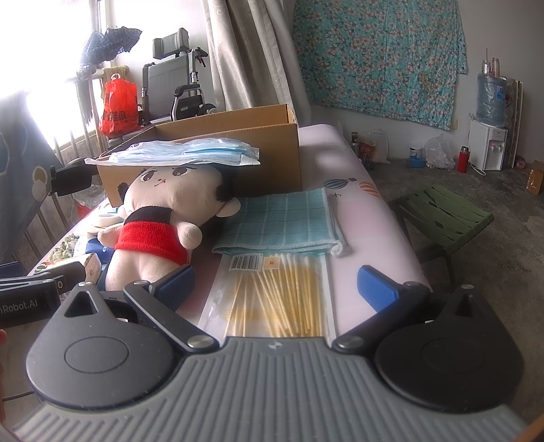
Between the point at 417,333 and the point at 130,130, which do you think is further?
the point at 130,130

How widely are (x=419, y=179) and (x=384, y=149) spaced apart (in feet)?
1.124

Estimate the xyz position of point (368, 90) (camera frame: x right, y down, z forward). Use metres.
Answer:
(0.618, -0.834, 1.444)

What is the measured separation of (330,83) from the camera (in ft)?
4.745

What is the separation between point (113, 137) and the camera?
122.2 centimetres

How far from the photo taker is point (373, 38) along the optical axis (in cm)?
123.9

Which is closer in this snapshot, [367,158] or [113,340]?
[113,340]

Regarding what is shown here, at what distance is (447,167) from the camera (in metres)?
1.621

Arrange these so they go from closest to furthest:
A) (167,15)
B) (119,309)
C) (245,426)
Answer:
(245,426) < (119,309) < (167,15)

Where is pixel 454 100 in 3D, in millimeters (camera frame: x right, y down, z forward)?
(1315, -856, 1362)

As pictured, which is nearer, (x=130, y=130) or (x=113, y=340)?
(x=113, y=340)

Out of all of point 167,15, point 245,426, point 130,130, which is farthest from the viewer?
point 167,15

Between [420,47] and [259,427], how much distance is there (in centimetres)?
193.1

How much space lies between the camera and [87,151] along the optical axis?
155.9 centimetres

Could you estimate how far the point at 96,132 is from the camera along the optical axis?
1.585 meters

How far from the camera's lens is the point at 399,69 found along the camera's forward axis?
4.359 feet

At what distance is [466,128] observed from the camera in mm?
1451

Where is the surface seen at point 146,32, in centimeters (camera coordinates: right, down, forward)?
(-135.6, -195.8, 189.1)

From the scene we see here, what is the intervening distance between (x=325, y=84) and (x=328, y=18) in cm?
46.3

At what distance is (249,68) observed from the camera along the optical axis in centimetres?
136.4

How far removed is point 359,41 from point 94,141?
209.4 centimetres

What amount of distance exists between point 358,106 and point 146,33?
2.299 metres

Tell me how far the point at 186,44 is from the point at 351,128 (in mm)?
1883
